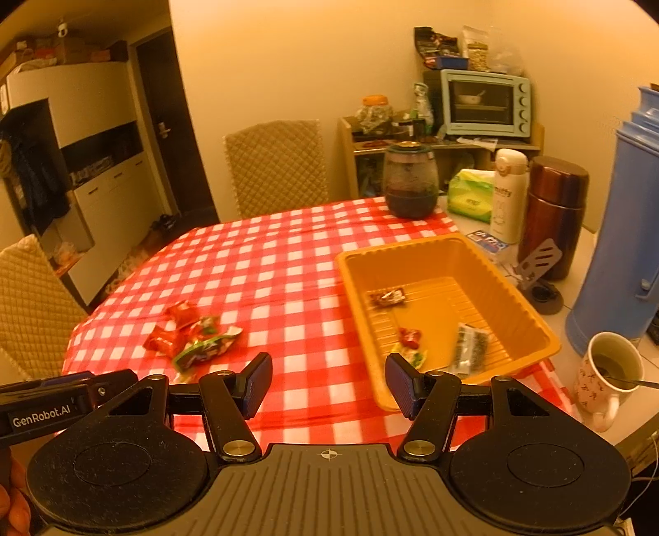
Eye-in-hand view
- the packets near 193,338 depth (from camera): 43.2 centimeters.
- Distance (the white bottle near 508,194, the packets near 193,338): 59.9 centimeters.
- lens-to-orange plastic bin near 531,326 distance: 30.4 centimeters.
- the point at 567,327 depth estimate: 34.8 centimeters.
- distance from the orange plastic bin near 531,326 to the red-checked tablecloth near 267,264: 47.1 centimeters.
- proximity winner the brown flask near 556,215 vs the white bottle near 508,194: The brown flask.
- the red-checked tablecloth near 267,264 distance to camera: 59.7 centimeters.
